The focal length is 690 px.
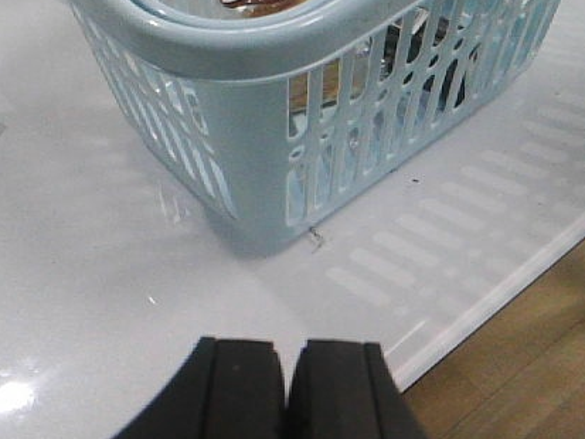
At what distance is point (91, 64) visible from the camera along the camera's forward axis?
52.3cm

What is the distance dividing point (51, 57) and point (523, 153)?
350 mm

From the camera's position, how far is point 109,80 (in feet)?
1.400

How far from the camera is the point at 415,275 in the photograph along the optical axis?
40.0cm

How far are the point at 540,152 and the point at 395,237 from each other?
0.117 m

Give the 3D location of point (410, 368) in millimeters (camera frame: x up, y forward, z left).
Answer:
(-80, 369, -63)

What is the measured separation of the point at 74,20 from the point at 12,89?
0.275 feet

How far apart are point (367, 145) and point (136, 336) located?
16.8 centimetres

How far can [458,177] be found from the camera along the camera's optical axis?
0.441 m

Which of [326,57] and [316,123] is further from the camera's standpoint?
[316,123]

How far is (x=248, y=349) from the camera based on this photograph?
0.111 m

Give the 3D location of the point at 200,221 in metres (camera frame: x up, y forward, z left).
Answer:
(-0.001, 0.430, 0.057)

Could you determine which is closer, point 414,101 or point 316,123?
point 316,123

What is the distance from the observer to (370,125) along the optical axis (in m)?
0.376

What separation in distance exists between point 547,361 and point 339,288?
0.935 m

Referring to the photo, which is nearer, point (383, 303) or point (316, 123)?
point (316, 123)

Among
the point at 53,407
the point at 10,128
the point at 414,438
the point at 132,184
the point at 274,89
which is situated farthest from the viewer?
the point at 10,128

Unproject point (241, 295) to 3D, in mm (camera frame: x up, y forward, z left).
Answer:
(-44, 398, 29)

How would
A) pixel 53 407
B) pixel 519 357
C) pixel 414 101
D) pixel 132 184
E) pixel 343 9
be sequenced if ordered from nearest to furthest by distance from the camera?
pixel 343 9 → pixel 53 407 → pixel 414 101 → pixel 132 184 → pixel 519 357

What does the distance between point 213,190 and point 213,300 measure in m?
0.063

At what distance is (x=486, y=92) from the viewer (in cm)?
45.7

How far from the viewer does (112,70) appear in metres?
0.408

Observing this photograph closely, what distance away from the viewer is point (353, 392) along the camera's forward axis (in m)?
0.098
